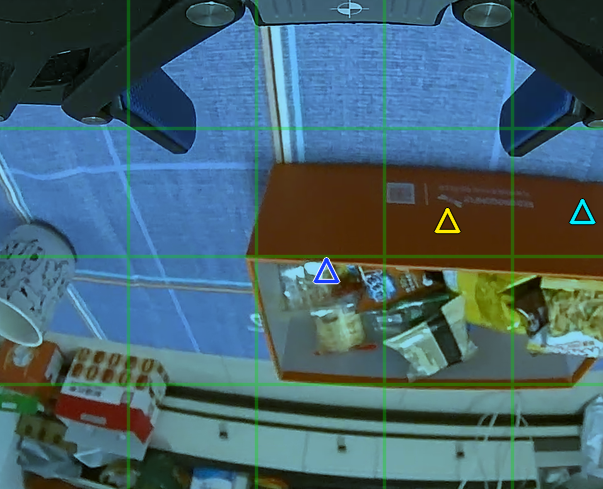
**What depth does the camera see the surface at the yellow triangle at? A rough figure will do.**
31 cm

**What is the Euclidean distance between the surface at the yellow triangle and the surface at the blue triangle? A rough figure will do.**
9 cm

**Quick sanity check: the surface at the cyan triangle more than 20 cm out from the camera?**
Yes

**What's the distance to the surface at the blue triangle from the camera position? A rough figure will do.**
33 cm

